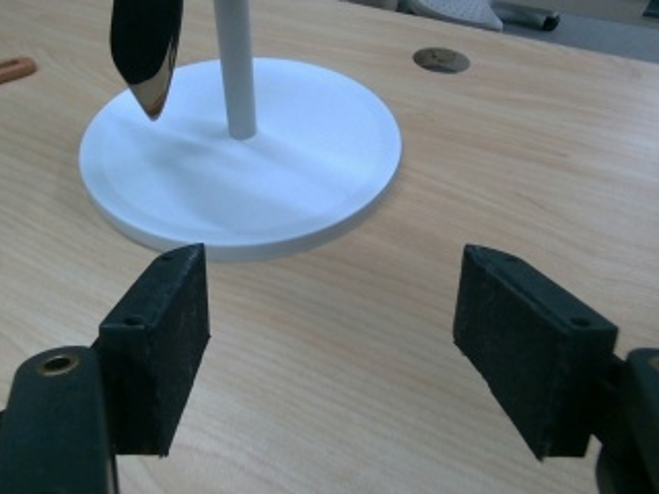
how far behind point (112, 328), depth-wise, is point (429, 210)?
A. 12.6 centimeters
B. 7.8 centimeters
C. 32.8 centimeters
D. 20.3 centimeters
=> D. 20.3 centimeters
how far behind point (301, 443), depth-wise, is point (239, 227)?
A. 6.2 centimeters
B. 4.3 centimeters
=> A. 6.2 centimeters
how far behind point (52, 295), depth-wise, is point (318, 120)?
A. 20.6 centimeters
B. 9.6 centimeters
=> B. 9.6 centimeters
